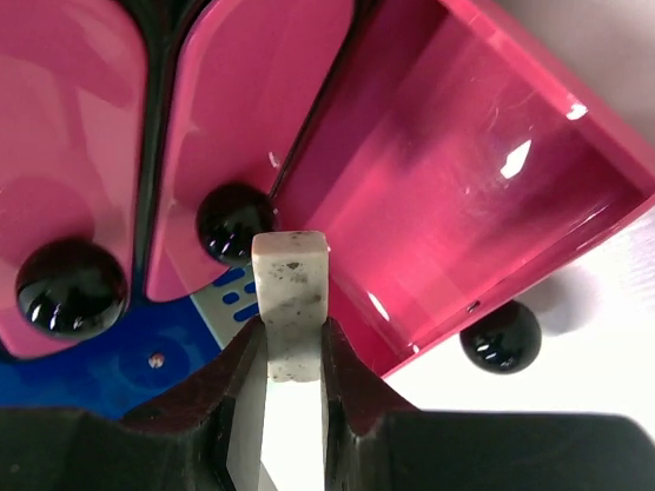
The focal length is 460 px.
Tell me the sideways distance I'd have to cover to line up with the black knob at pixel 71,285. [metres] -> left by 0.061
